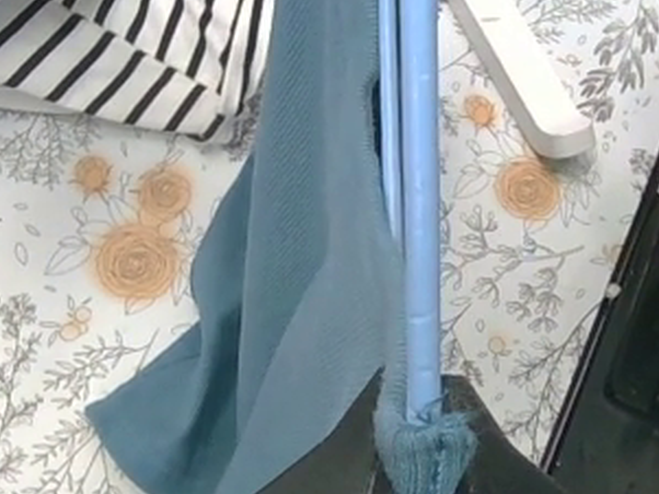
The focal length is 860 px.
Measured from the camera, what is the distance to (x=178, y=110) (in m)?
0.477

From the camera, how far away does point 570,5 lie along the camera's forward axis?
54.2 cm

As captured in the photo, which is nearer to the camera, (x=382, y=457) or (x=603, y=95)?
(x=382, y=457)

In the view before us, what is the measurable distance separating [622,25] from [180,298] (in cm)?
32.5

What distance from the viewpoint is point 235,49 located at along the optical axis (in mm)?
475

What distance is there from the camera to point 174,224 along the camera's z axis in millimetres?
469

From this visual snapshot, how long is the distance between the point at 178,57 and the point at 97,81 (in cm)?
4.4

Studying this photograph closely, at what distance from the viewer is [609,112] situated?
1.689 ft

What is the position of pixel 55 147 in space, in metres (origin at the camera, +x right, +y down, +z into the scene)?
(-0.144, -0.053, 0.481)

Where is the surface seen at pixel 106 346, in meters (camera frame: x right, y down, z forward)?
(-0.110, 0.050, 0.443)

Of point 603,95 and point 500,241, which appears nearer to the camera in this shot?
point 500,241

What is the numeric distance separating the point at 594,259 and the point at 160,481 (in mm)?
262

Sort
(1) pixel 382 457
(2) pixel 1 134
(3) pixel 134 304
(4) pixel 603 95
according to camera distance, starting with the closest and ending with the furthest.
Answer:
1. (1) pixel 382 457
2. (3) pixel 134 304
3. (2) pixel 1 134
4. (4) pixel 603 95

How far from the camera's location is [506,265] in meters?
0.473

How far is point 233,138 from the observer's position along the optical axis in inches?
19.25

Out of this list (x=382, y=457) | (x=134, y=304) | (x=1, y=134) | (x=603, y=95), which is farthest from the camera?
(x=603, y=95)

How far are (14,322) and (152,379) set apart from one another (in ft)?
0.253

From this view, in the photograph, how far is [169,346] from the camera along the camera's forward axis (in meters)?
0.445

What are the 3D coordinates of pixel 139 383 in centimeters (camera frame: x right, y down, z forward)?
(-9.1, 6.7, 42.8)

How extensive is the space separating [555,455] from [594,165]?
17.6cm

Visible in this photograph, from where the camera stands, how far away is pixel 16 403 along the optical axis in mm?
430

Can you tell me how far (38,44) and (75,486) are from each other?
0.734 ft
